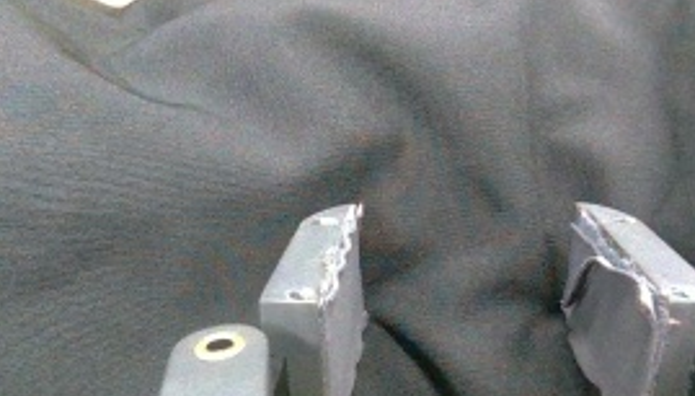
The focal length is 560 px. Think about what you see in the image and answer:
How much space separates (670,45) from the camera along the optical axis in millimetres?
110

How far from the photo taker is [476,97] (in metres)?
0.105

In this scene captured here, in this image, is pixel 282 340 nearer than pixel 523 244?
Yes

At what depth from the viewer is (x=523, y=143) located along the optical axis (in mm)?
105

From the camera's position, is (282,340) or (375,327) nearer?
(282,340)

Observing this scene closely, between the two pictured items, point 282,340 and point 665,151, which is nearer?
point 282,340

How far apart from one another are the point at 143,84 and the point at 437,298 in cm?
8.1

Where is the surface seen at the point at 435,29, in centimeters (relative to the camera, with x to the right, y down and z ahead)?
(1.8, -3.4, 11.3)

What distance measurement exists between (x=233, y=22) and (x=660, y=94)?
9.4 centimetres

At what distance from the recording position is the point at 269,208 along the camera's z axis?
10.5 centimetres

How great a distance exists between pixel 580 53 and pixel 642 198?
3.3 cm

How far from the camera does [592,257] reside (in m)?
0.084

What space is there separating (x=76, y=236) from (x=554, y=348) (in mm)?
88

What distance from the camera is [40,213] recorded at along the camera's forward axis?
0.350 ft

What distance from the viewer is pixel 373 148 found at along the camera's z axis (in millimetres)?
107

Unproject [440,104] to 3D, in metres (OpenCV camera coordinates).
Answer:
(0.018, -0.018, 0.106)

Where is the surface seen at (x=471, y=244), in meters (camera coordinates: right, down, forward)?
(0.024, 0.009, 0.106)

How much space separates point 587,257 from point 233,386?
57 millimetres

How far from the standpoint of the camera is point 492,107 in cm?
10.5

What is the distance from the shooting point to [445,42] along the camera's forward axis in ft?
0.358
